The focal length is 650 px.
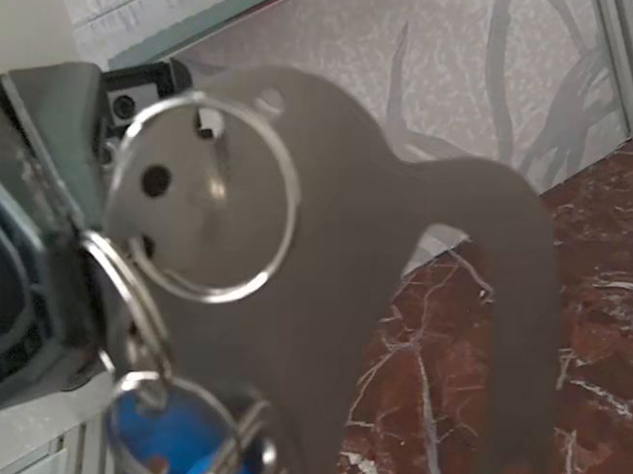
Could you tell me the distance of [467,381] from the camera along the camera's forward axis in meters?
0.568

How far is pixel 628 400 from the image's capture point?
0.488 meters

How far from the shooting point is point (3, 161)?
102 millimetres

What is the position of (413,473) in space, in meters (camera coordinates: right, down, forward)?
(0.073, 0.172, 0.515)

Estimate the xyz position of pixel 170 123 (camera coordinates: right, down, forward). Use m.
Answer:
(-0.018, -0.013, 0.078)

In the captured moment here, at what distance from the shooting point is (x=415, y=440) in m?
0.540

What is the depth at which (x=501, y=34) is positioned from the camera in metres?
0.763

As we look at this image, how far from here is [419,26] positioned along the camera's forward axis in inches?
28.89

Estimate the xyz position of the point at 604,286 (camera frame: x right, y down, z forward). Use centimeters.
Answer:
(25.3, 4.0, 59.2)

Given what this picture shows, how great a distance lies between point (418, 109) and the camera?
2.515 ft

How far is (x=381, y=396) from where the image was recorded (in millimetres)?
598

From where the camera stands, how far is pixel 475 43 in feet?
2.488
